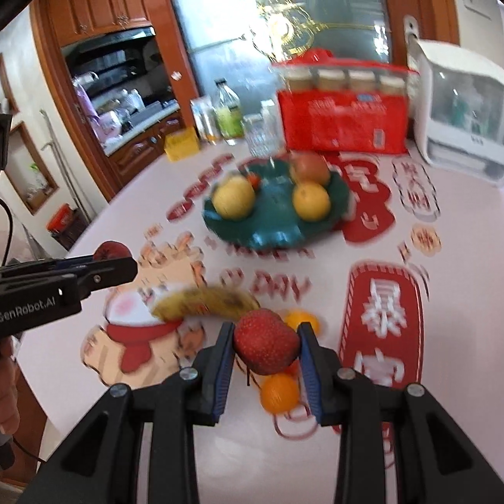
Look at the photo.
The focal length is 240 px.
<question>Which side of the banana needs a block so the round yellow fruit @ x=311, y=200 can't slide sideways into it, right or left, from the camera's view?</question>
<answer>Right.</answer>
<question>Suppose wrapping paper unrolled sideways across the frame reached the banana first and the round yellow fruit @ x=311, y=200 second. Which edge, right or left, did it start at?</question>
<answer>Left.</answer>
<question>Sorting objects by depth in ascending order, with depth measured from the camera, which comes first, the bright red fruit @ x=266, y=343 or the banana?</question>
<answer>The bright red fruit.</answer>
<question>If one were laid flat on top of the other, which could completely hide the other from above, the round yellow fruit @ x=311, y=200 or the bright red fruit @ x=266, y=343?</question>
<answer>The round yellow fruit.</answer>
